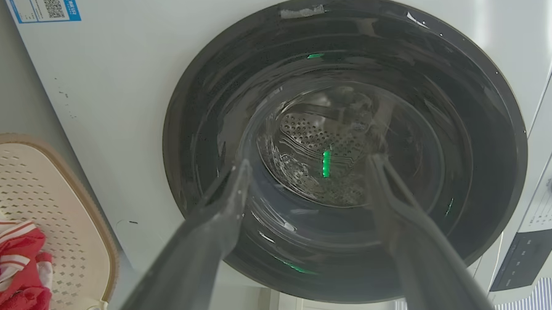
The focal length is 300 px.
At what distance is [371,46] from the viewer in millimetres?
315

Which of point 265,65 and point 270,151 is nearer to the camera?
point 265,65

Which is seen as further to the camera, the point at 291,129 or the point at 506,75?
the point at 291,129

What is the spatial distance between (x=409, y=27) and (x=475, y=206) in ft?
0.85

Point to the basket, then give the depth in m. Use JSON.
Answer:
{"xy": [37, 193], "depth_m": 0.423}

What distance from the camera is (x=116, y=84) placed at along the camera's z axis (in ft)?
1.53

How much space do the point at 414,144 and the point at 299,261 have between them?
278mm

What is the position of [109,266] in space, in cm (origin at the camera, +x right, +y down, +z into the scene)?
(-25.3, 17.0, 49.1)

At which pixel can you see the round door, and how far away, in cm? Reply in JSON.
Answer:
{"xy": [346, 119], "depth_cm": 44.4}

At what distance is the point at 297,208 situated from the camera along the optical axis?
0.55 meters

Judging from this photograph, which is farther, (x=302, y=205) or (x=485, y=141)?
(x=302, y=205)

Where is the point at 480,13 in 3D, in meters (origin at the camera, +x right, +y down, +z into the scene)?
(0.220, -0.153, 0.293)

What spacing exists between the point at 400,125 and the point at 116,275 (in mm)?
483

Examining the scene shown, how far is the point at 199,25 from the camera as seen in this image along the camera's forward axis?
1.263ft

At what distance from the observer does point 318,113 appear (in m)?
0.44

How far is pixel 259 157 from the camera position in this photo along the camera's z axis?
1.570 ft

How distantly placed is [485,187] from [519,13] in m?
0.21

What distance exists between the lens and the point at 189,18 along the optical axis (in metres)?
0.39

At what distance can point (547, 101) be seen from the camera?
33.0cm
